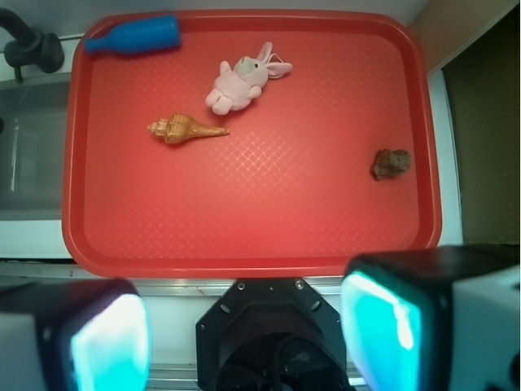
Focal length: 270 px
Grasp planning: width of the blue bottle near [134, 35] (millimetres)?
34 millimetres.
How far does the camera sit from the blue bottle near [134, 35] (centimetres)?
28.5 centimetres.
